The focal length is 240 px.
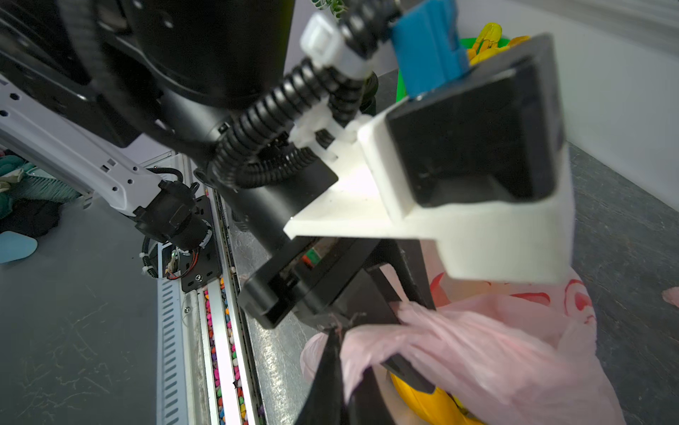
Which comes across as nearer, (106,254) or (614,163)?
(614,163)

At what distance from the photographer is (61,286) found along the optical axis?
47.1cm

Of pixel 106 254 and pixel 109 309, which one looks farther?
pixel 106 254

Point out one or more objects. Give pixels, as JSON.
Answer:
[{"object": "bag", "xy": [459, 341]}]

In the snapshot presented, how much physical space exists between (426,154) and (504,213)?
0.072ft

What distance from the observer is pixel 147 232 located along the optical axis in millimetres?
366

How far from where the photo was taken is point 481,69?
0.053m

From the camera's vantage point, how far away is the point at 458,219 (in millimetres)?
60

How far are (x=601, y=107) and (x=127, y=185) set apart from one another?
794 millimetres

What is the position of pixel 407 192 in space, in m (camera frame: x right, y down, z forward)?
(0.019, -0.004, 0.068)

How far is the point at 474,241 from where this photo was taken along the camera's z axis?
0.061m

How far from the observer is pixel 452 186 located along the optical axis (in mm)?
61

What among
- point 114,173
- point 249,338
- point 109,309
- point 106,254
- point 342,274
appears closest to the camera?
point 342,274

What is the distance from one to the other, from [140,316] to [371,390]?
0.519 metres

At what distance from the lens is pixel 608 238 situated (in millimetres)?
380

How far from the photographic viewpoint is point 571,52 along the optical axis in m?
0.445

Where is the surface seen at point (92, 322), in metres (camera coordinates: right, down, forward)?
(-0.446, 0.193, 0.425)

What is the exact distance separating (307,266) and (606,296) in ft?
1.544
